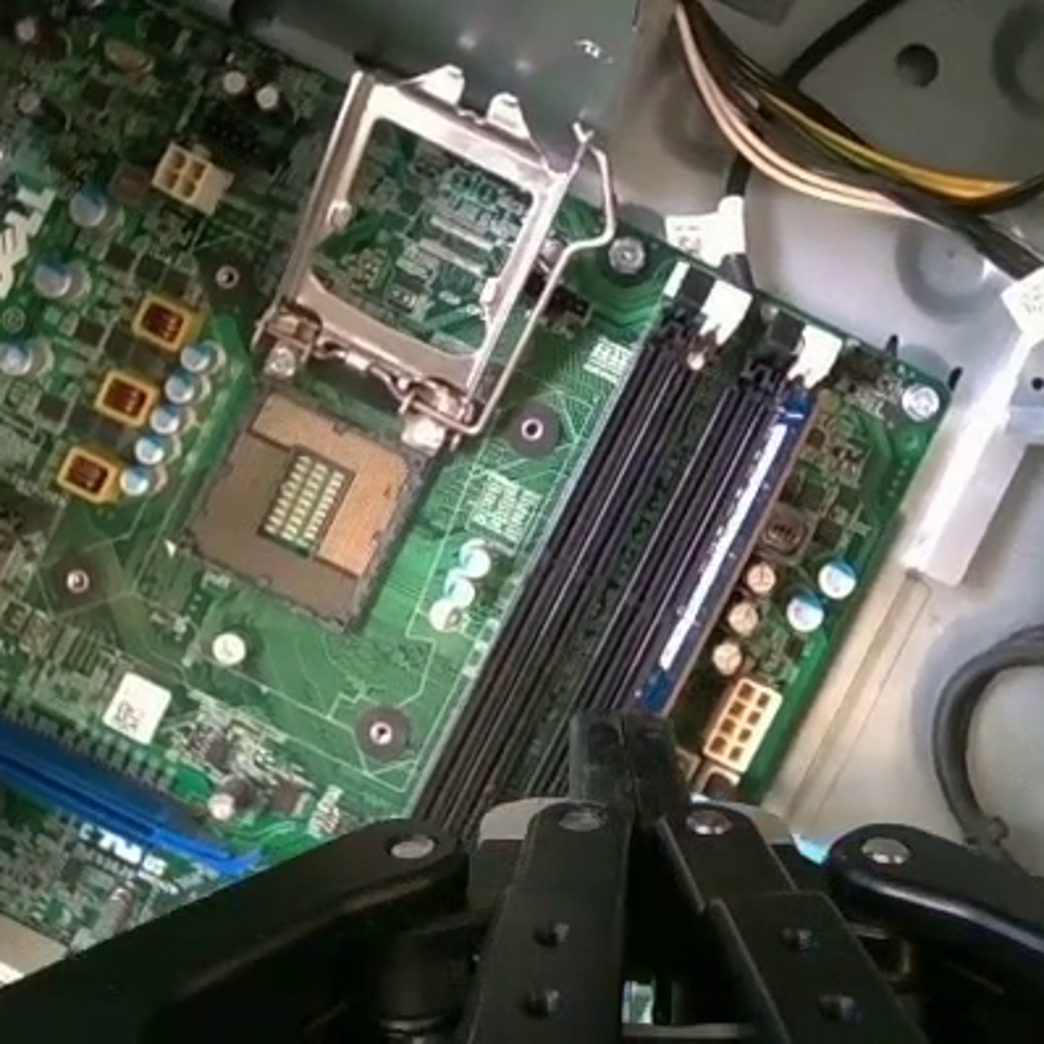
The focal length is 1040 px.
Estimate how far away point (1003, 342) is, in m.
0.238
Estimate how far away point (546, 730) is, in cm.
22.4
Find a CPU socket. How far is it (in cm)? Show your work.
Location: (308, 489)
Opposite edges: (224, 464), (388, 547)
Apparent size = √((388 - 224)² + (547 - 464)²) = 184 px
True size ≈ 4.0 cm
Depth = focal length · true size / apparent size = 1040 · 4.0 / 184 = 22.6 cm
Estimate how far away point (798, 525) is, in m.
0.221
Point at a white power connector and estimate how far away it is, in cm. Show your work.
Location: (738, 714)
Opposite edges: (720, 764), (761, 682)
Apparent size = √((761 - 720)² + (764 - 682)²) = 92 px
True size ≈ 1.9 cm
Depth = focal length · true size / apparent size = 1040 · 1.9 / 92 = 21.5 cm
